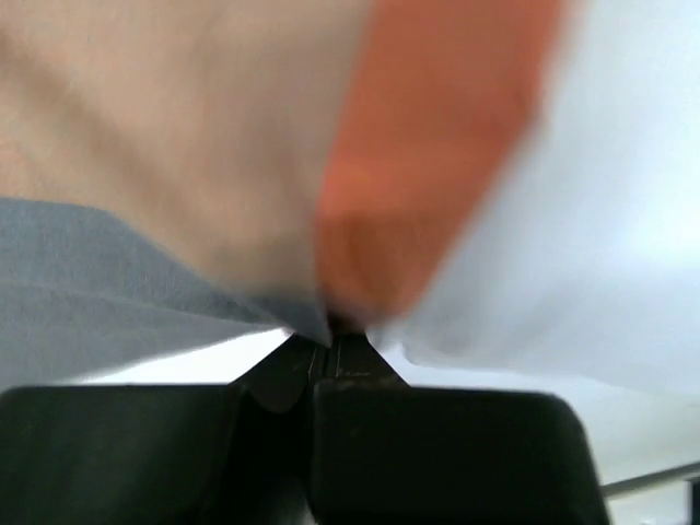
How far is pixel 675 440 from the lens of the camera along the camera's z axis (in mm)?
369

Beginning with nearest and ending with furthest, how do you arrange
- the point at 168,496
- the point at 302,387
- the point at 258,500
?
1. the point at 168,496
2. the point at 258,500
3. the point at 302,387

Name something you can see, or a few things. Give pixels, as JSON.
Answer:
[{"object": "checked pillowcase", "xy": [427, 153]}]

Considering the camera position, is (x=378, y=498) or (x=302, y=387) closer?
(x=378, y=498)

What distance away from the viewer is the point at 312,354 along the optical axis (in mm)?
97

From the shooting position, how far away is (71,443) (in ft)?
0.102

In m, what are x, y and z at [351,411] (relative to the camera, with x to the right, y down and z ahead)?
(0.000, 0.011, 0.032)

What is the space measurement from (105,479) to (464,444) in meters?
0.025

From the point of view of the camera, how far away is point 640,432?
0.362 m

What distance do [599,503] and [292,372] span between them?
64mm

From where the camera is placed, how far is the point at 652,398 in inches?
13.81

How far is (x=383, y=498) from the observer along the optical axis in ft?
0.095

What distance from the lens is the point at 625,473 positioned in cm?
37.3

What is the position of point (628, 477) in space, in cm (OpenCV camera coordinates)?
(24.5, 18.6, 37.4)

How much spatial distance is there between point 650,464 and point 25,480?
1.557 ft

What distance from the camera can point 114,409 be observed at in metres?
0.033

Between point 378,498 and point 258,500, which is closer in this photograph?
point 378,498
